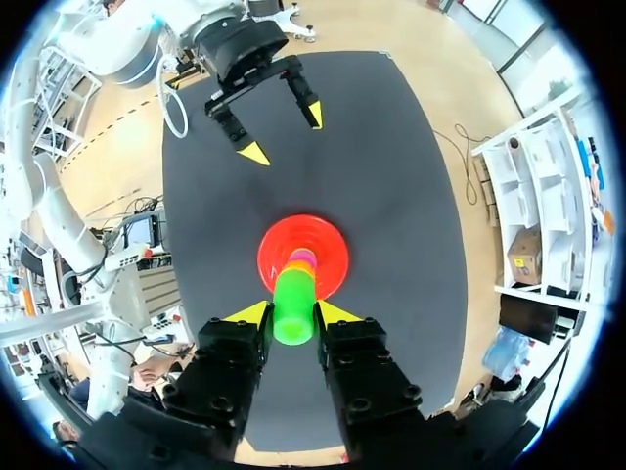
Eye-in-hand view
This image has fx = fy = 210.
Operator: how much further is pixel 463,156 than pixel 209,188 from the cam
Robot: About 70.5 centimetres
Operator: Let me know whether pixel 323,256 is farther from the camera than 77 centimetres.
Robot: No
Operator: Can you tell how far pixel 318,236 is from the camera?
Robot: About 37.0 centimetres
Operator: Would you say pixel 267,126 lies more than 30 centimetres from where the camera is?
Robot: Yes
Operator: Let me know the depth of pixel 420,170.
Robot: About 39.4 centimetres
